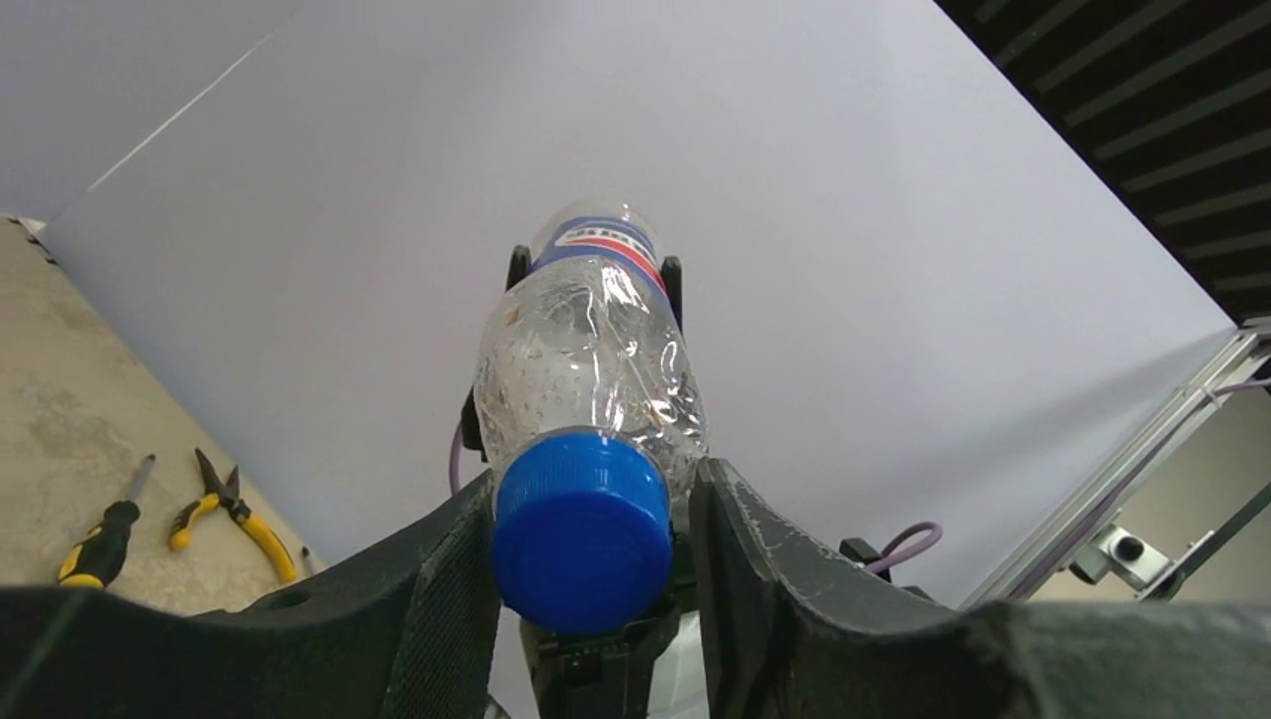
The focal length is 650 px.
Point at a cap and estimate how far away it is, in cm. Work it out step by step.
Pixel: (580, 553)
Opposite edges: (581, 432), (581, 632)
Size in pixels = 632 - 432 = 200 px
Physical size ~ 3.6 cm
Distance from the camera = focal length * physical size / size in pixels = 650 * 3.6 / 200 = 11.7 cm
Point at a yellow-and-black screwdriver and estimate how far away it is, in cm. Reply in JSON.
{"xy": [95, 562], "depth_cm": 40.4}
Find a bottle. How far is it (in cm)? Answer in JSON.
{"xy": [585, 388], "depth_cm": 14.3}
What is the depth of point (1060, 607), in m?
0.034
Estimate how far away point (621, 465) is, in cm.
12.0
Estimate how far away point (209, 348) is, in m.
0.719
